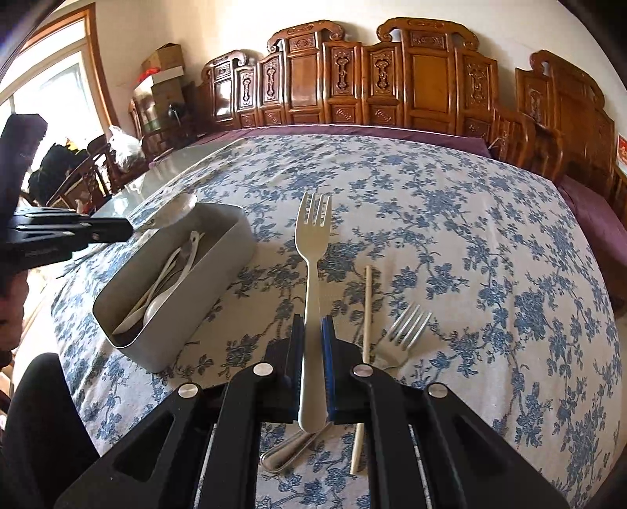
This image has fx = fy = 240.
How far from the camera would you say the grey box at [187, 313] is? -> Approximately 20.8 cm.
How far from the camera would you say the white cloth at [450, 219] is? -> Approximately 28.8 cm.
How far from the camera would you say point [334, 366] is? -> Approximately 8.5 cm.
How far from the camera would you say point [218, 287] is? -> Approximately 24.4 cm.
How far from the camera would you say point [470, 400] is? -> Approximately 13.6 cm.
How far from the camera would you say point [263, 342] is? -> Approximately 20.6 cm.
